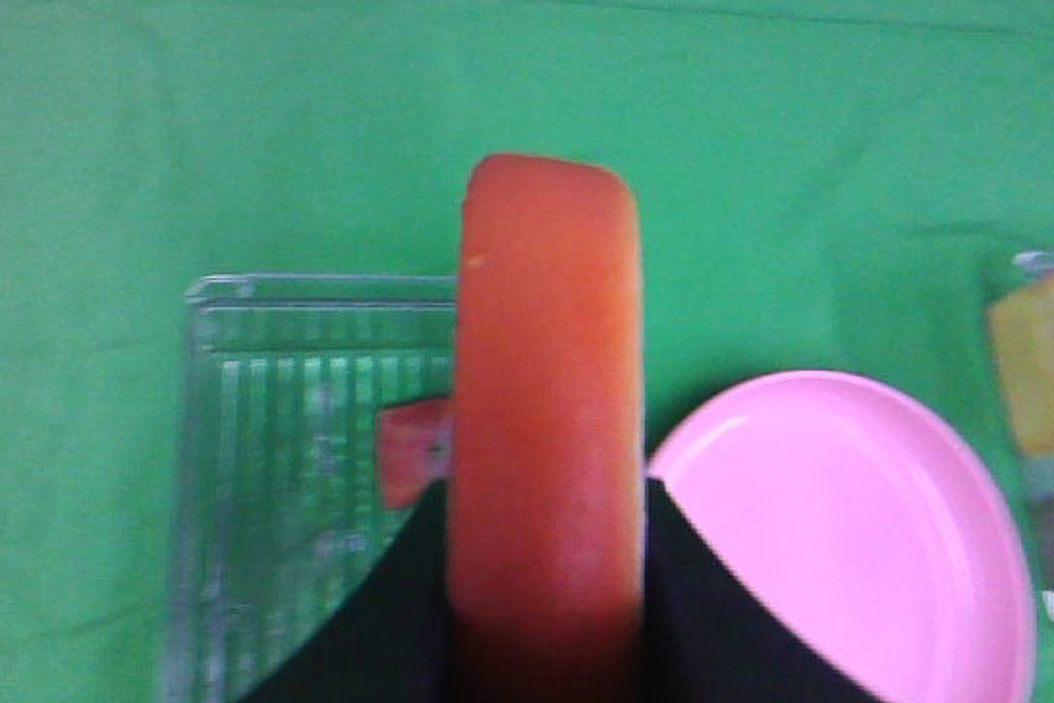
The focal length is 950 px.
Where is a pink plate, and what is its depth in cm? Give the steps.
Location: (838, 497)
Opposite edges: (727, 393), (1031, 680)
Apparent size = sqrt((1031 - 727)^2 + (680 - 393)^2) = 418 px
Actual size ≈ 19.2 cm
Distance from the camera = focal length * actual size / apparent size = 950 * 19.2 / 418 = 43.6 cm
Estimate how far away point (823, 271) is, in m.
0.50
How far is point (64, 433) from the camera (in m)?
0.36
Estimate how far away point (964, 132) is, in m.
0.56
